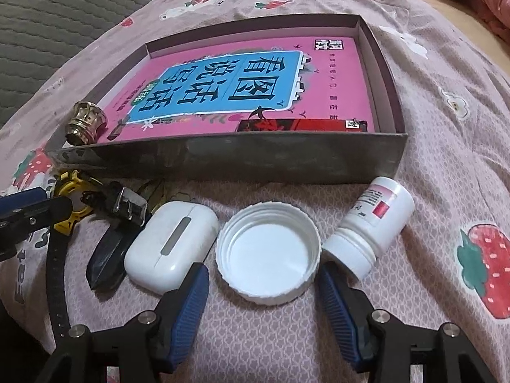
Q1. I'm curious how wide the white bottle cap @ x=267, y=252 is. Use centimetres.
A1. 4.9 centimetres.

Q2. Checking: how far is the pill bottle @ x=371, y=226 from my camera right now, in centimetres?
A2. 10.2 centimetres.

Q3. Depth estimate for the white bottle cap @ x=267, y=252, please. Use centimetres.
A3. 11.9 centimetres.

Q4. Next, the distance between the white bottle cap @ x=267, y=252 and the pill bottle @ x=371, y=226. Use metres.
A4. 0.050 metres.

